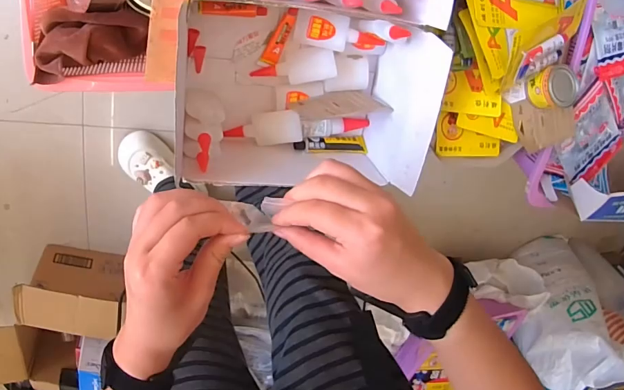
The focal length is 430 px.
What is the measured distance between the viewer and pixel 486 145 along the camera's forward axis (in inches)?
20.34

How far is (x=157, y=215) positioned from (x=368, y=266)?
0.451ft

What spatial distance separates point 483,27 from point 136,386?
1.534ft

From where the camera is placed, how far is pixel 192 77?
1.534 ft

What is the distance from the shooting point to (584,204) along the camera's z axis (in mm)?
575

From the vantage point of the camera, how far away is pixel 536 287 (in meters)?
1.325

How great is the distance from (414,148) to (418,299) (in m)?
0.214

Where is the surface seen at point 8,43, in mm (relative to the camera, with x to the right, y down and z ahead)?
(-674, -334, 731)

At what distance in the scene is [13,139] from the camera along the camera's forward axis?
2.802 feet

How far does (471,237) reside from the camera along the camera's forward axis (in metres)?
1.472

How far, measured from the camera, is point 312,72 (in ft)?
1.551

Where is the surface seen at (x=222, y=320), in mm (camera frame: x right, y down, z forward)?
(-135, 201, 643)

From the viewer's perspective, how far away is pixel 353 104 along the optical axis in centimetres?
48.1

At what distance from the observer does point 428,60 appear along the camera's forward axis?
1.398 feet

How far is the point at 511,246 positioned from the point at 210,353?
1.384 metres

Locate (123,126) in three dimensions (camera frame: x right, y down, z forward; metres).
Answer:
(-0.437, -0.157, 0.913)

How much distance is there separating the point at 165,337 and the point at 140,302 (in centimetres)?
3.3
